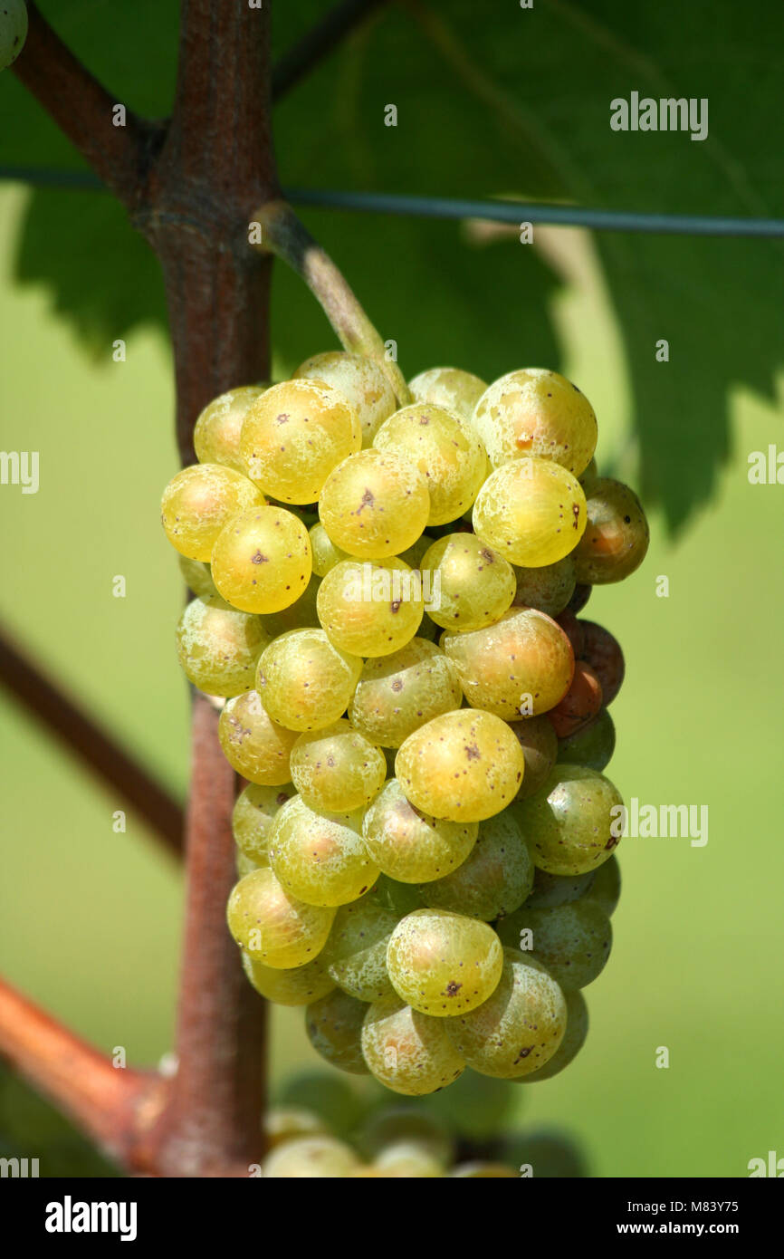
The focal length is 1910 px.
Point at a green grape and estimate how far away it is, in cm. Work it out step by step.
Pixel: (513, 664)
Endpoints: (447, 655), (573, 665)
Apparent size = sqrt((573 - 447)^2 + (665 - 655)^2) = 126 px
True size ≈ 1.7 cm
Distance = focal length * true size / apparent size = 1910 * 1.7 / 126 = 25.8 cm
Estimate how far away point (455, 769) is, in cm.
24.6
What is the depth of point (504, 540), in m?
0.253
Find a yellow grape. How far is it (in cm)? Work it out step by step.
Pixel: (461, 765)
Endpoints: (396, 772), (523, 759)
Apparent size = sqrt((523 - 396)^2 + (772 - 759)^2) = 128 px
True size ≈ 1.7 cm
Distance = focal length * true size / apparent size = 1910 * 1.7 / 128 = 25.4 cm
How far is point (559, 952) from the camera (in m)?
0.272
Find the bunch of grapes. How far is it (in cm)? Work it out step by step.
Pixel: (415, 706)
Endpoints: (374, 363), (449, 1083)
Apparent size = sqrt((449 - 374)^2 + (1083 - 363)^2) = 724 px
True size ≈ 9.8 cm
Distance = focal length * true size / apparent size = 1910 * 9.8 / 724 = 25.9 cm
